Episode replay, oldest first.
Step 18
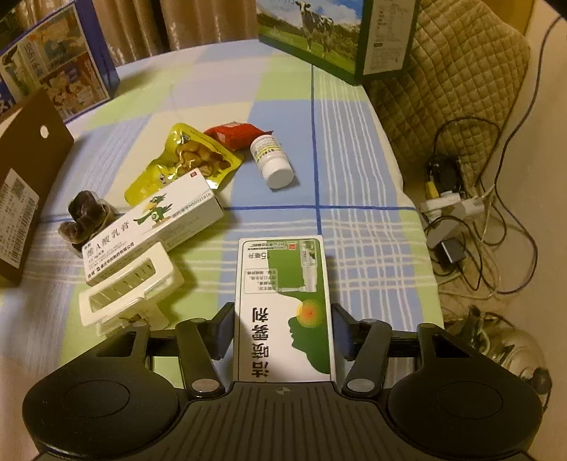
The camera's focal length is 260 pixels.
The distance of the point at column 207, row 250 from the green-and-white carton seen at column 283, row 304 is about 3.9 inches.
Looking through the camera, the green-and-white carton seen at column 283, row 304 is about 5.1 inches away.
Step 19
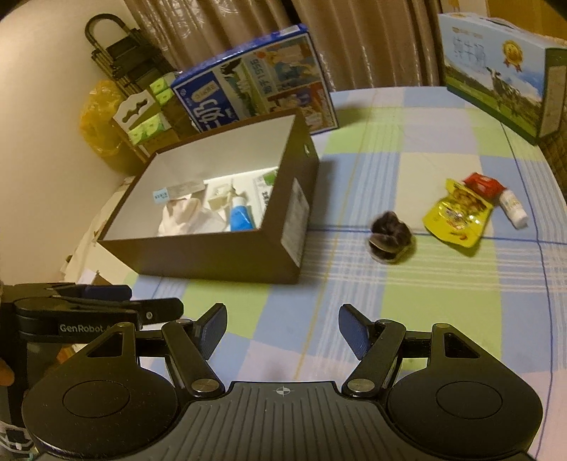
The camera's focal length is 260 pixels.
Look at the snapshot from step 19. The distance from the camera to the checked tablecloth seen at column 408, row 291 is 10.9 inches.
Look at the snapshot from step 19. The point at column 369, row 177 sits 15.8 inches from the camera.
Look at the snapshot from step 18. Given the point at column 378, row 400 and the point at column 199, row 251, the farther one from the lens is the point at column 199, row 251.
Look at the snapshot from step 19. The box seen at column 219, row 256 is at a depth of 12.4 inches.
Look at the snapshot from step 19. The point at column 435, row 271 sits 10.8 inches from the camera.
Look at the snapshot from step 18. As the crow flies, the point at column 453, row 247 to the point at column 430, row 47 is 17.1 inches.
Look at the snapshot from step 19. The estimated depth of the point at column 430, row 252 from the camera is 11.5 inches.
